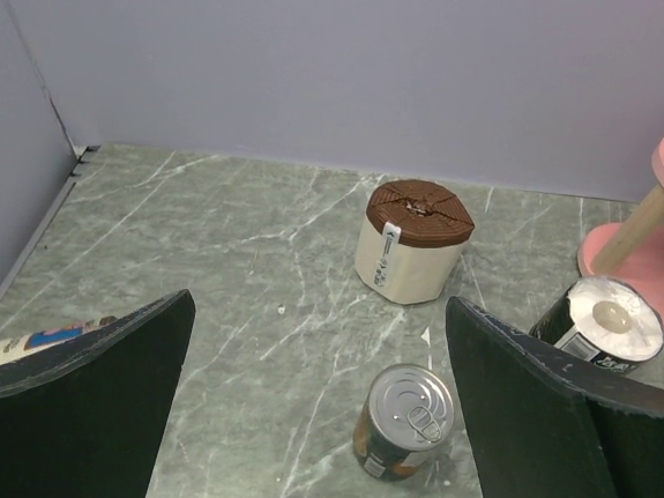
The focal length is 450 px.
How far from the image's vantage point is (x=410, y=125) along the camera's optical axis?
25.93 inches

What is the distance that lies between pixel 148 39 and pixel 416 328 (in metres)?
0.502

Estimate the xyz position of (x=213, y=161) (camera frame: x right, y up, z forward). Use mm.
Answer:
(-186, 137, 709)

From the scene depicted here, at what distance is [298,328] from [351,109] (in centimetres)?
32.1

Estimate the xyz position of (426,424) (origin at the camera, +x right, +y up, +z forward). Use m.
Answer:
(0.078, -0.144, 0.367)

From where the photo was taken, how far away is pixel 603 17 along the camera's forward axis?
0.526m

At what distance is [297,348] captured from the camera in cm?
51.7

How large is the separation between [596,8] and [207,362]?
0.601 metres

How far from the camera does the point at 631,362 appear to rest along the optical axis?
42.5cm

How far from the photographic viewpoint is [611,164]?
2.250ft

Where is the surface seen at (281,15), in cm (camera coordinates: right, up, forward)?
(-6.2, 28.5, 55.1)

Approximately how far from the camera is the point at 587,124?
63.6 centimetres

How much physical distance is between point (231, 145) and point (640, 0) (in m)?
0.560

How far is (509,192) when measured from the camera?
0.723 meters

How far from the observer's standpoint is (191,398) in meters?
0.471

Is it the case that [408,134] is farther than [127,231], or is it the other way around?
[408,134]

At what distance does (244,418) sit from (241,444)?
25 millimetres

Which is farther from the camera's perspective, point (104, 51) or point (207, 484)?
point (104, 51)

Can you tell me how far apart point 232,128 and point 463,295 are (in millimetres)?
414

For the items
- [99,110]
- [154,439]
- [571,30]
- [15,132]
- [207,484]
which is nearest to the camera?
[154,439]

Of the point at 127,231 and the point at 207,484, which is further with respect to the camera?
the point at 127,231

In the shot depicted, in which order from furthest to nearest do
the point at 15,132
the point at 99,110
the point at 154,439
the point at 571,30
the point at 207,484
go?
the point at 99,110 → the point at 15,132 → the point at 571,30 → the point at 207,484 → the point at 154,439

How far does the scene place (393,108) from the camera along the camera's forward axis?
0.639 m
